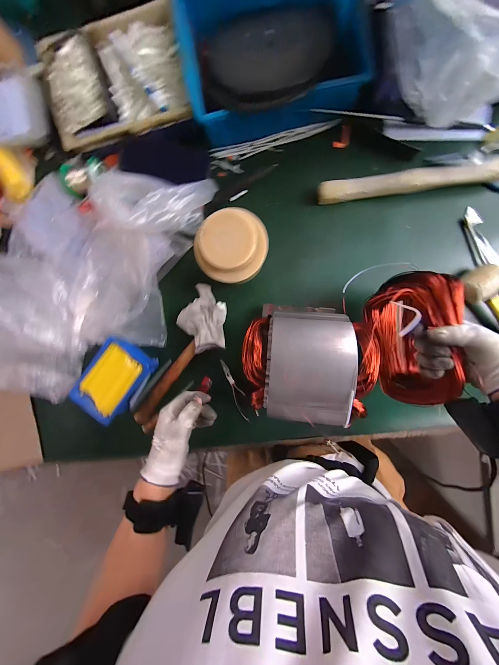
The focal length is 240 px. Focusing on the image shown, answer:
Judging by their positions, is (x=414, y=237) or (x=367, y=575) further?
(x=414, y=237)

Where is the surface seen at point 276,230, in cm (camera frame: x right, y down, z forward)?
(5.5, -20.4, 48.6)

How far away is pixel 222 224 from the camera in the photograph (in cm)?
34.9

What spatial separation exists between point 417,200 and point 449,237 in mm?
90

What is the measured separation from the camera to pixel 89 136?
457 millimetres

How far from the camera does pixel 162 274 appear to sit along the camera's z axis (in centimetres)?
48.6

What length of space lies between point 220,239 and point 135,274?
207mm

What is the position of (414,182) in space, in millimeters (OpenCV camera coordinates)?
(295, -267, 432)

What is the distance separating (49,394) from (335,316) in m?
0.514

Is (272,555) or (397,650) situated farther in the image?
(272,555)

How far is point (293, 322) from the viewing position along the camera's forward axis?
0.340 meters

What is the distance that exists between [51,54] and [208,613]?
784mm

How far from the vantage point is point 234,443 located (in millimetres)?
526

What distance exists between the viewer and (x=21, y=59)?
0.523 meters

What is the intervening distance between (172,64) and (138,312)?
46.0 centimetres

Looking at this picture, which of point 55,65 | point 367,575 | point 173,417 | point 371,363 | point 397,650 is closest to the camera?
point 397,650

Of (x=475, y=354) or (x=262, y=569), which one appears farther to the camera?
(x=475, y=354)

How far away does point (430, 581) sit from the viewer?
15.6cm

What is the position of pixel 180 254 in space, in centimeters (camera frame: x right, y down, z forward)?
(-13.8, -15.4, 48.1)

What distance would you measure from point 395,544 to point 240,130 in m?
0.628

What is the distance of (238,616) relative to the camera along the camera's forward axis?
0.153 metres

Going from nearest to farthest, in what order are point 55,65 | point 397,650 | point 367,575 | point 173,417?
point 397,650 → point 367,575 → point 173,417 → point 55,65

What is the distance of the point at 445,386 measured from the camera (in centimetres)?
32.4
